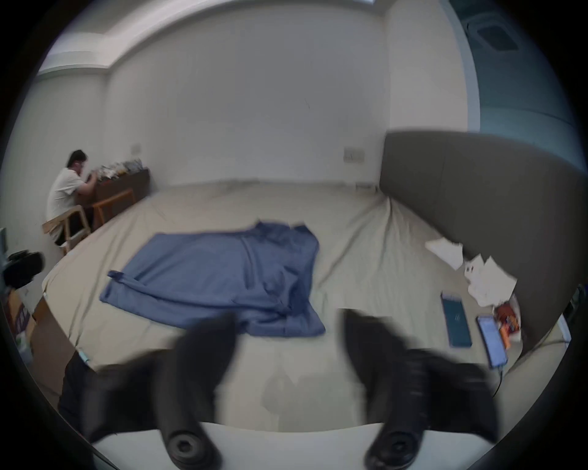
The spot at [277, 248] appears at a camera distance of 51 centimeters.
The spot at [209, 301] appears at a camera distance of 33 centimeters.
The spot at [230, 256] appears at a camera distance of 48 centimeters.
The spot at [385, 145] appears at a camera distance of 114 centimeters.
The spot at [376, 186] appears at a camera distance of 130 centimeters.
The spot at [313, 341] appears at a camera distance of 27 centimeters.
